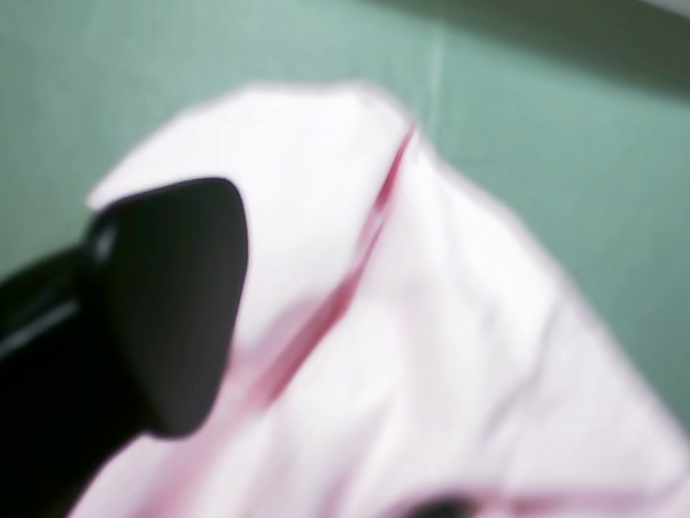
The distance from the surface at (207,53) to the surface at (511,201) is 15.1 centimeters.
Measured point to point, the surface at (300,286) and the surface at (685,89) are 25.7 centimeters apart.
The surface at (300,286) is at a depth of 25.8 centimeters.
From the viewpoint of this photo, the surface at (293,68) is 30.0 centimeters away.
